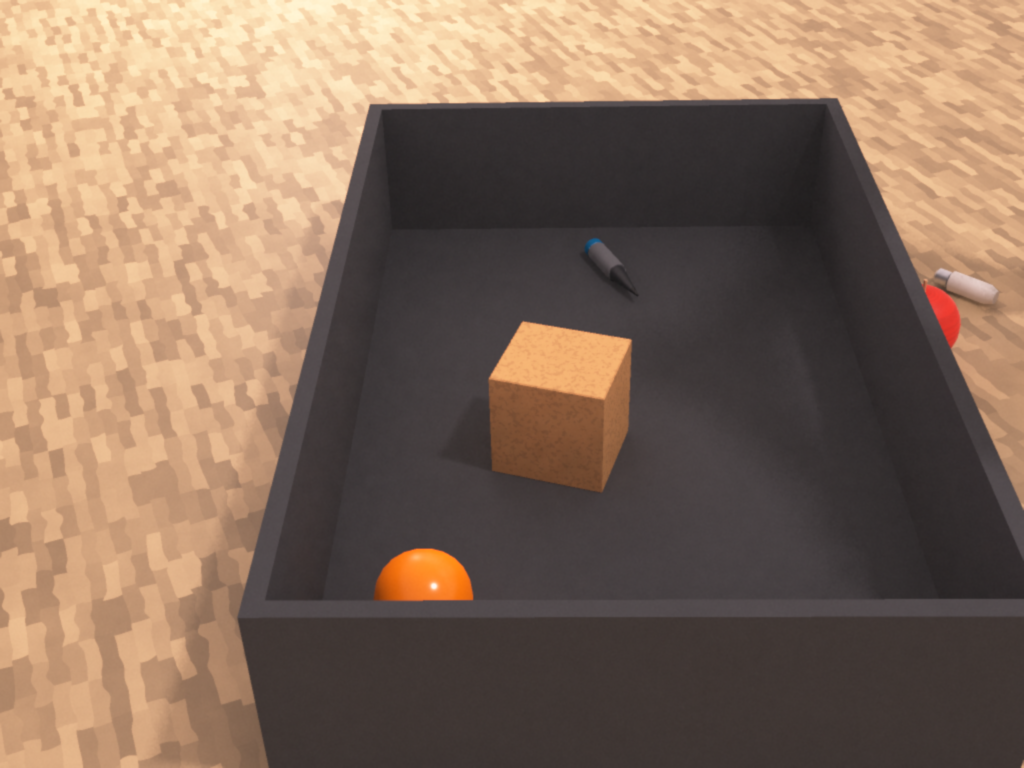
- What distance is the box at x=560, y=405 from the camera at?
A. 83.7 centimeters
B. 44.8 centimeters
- A
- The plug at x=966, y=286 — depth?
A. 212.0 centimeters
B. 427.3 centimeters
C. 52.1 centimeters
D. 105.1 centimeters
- D
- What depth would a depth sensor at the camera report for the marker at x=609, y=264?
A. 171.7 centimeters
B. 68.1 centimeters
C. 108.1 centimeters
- C
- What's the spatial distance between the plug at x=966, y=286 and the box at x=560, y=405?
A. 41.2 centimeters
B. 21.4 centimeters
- A
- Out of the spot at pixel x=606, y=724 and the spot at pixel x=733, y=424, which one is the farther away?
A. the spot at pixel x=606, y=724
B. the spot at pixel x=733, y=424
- B
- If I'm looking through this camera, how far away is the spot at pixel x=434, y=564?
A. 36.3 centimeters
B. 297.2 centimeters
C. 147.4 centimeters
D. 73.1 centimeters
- D
